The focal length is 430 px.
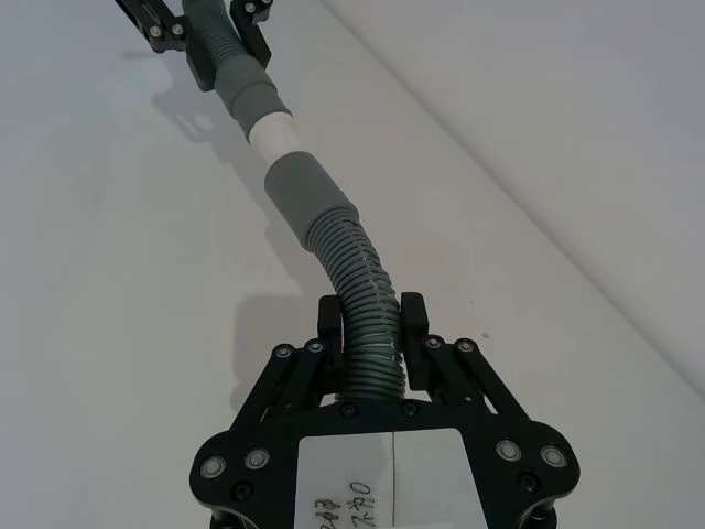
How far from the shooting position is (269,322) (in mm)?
257

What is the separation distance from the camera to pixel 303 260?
0.289m

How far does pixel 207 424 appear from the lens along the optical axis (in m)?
0.216

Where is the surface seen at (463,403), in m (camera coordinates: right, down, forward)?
(0.032, 0.042, 0.129)

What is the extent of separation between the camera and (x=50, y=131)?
0.967 feet

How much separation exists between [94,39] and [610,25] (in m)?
0.414

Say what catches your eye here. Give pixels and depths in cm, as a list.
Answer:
- curved hose (358,299): 16.5 cm

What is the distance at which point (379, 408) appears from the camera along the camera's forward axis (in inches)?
4.64

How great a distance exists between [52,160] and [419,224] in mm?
258

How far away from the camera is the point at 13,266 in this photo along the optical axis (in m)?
0.235

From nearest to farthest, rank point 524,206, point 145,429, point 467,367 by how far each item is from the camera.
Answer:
1. point 467,367
2. point 145,429
3. point 524,206

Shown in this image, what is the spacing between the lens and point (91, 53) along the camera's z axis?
1.153 feet

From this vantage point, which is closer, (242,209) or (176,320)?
(176,320)

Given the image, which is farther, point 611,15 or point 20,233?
point 611,15

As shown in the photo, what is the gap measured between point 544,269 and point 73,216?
339 mm

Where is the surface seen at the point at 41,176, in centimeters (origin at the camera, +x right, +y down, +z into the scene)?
(-19.9, -5.6, 27.2)

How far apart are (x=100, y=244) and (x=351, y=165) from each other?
19.3 cm

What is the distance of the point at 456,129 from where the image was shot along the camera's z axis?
0.436m
